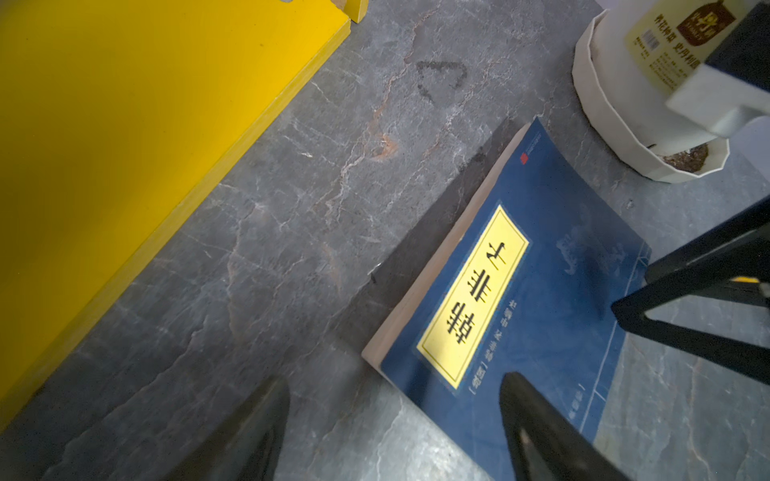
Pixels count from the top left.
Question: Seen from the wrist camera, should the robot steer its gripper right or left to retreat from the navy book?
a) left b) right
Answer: a

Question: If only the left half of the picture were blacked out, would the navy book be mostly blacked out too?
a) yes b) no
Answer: b

